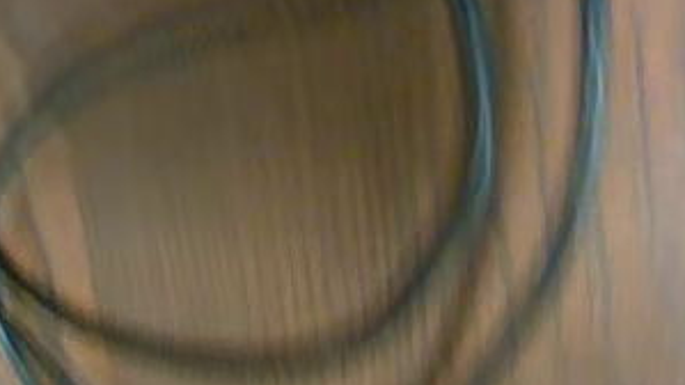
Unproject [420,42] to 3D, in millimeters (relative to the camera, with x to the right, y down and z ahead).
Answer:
(16, -31, 165)

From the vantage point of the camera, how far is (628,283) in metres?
0.163

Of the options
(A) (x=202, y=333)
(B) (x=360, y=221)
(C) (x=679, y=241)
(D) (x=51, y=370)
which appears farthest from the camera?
(D) (x=51, y=370)

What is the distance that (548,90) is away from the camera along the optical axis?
0.159 m

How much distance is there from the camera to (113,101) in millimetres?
197

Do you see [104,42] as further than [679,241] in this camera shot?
Yes

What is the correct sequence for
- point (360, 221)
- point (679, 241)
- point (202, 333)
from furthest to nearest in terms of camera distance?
point (202, 333), point (360, 221), point (679, 241)

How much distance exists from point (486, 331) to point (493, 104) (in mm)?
52

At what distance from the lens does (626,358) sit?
168mm

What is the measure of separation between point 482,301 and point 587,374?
0.092 ft

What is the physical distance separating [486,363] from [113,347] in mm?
114

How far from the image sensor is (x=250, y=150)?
187mm

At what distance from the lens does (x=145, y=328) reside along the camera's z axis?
21.5 cm

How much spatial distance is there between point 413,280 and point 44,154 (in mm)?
113

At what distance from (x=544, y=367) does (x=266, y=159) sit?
0.082 m

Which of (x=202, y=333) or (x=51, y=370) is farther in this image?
(x=51, y=370)

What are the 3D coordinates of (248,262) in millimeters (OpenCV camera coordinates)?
(-25, 19, 196)

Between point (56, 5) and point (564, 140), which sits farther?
point (56, 5)

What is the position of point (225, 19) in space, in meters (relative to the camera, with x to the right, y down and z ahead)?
(-0.028, -0.041, 0.180)

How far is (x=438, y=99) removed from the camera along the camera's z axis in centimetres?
16.7

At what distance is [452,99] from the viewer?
166mm

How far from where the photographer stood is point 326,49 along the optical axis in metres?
0.173
